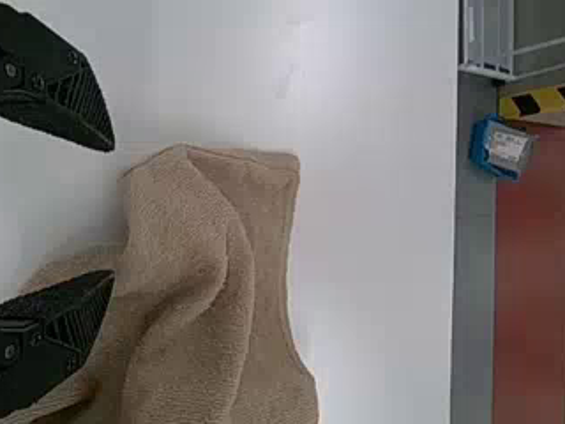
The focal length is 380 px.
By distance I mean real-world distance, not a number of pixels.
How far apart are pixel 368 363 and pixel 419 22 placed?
365 millimetres

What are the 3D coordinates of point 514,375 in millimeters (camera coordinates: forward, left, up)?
(2211, -1277, -904)

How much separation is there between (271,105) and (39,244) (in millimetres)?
205

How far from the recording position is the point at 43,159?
23.3 centimetres

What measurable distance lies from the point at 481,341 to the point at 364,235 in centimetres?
197.2

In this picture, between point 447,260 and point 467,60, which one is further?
point 467,60

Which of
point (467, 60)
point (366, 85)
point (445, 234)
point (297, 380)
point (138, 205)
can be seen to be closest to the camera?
point (138, 205)

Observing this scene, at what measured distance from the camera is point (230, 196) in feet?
0.98

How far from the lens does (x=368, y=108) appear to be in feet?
1.27

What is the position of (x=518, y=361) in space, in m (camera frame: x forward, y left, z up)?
(2.222, -1.301, -0.829)

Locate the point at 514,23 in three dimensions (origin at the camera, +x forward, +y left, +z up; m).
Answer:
(1.926, -1.116, 0.910)

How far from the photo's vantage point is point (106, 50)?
251 millimetres

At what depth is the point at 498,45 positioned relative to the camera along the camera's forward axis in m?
1.86

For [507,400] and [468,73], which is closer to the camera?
[468,73]

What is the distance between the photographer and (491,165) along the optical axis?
1.88 meters

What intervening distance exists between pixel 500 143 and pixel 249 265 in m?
1.90

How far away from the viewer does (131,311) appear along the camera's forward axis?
0.25m

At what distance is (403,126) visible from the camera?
1.358 ft

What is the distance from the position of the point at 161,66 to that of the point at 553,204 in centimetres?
269.8

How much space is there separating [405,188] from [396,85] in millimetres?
107

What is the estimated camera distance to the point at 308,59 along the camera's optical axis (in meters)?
0.34

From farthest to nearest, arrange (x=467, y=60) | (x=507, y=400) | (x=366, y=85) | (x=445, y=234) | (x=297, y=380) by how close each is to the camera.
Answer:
(x=507, y=400) > (x=467, y=60) > (x=445, y=234) > (x=366, y=85) > (x=297, y=380)

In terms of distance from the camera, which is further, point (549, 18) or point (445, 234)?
point (549, 18)
